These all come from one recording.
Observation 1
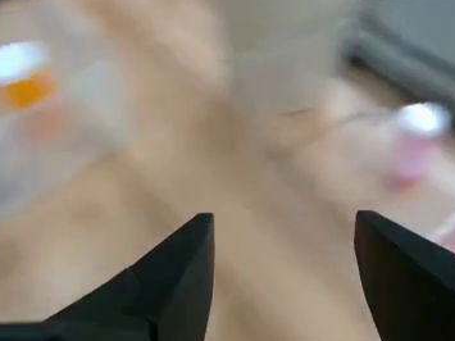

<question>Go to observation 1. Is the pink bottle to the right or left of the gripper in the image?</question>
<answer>right</answer>
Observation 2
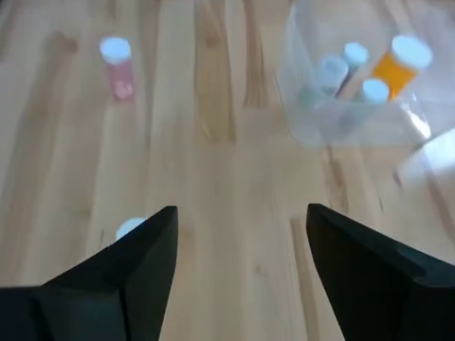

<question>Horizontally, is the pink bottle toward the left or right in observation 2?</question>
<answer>left</answer>
